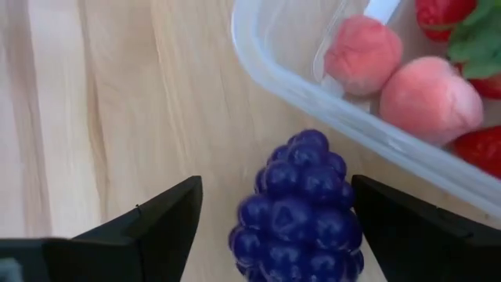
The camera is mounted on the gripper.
(1) In a straight line, how far is the small round red toy fruit at pixel [441, 12] from the fingertips?
(1) 0.137 m
(2) 0.039 m
(3) 0.090 m
(4) 0.059 m
Solution: 3
(2) How much approach distance remains between the fingertips and the tupperware at pixel [284, 30]?
(1) 0.016 m
(2) 0.023 m
(3) 0.048 m
(4) 0.033 m
Solution: 3
(3) in gripper frame, up/down to the tupperware at pixel [284, 30]?
(1) up by 0.064 m
(2) down by 0.064 m
Solution: 1
(4) How much do the fingers need to go left or right to get in line with the tupperware at pixel [284, 30]?
Solution: right by 0.007 m
